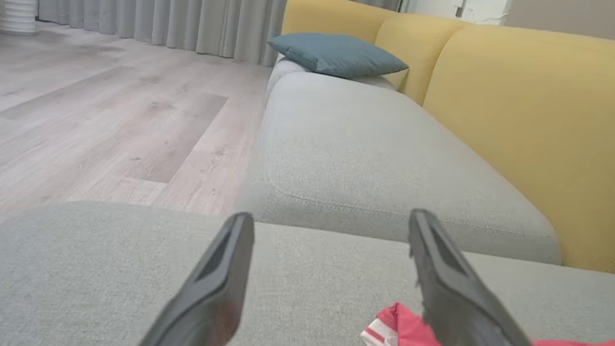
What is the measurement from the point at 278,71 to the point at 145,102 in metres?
0.694

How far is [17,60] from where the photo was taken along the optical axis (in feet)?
7.348

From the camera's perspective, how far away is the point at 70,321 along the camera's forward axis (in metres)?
0.277

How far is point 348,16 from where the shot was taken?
2.720 meters

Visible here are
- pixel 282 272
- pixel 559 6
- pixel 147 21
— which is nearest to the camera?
pixel 282 272

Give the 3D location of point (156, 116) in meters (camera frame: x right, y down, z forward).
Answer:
(-0.670, -0.250, 1.832)

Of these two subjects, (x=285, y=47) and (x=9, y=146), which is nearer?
(x=9, y=146)

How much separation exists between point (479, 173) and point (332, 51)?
3.464 feet

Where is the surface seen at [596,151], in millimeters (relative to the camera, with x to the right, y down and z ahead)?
(521, -40, 688)

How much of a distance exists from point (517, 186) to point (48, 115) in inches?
65.99

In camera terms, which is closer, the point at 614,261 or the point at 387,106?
the point at 614,261

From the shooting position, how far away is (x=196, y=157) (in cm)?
150.1

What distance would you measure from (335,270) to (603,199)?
1.818 ft

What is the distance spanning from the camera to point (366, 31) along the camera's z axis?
273.4cm

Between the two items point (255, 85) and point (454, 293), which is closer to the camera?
point (454, 293)

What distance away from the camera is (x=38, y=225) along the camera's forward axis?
392 millimetres

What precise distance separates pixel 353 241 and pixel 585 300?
25.8cm

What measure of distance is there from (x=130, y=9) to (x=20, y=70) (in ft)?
5.503

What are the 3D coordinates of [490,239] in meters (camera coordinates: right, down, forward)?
(0.300, 0.110, 0.638)

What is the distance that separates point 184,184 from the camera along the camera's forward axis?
128.8 cm

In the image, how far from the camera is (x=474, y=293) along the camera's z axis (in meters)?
0.073

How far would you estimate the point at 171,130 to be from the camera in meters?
1.708

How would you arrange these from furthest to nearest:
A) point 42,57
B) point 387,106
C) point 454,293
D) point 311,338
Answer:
1. point 42,57
2. point 387,106
3. point 311,338
4. point 454,293
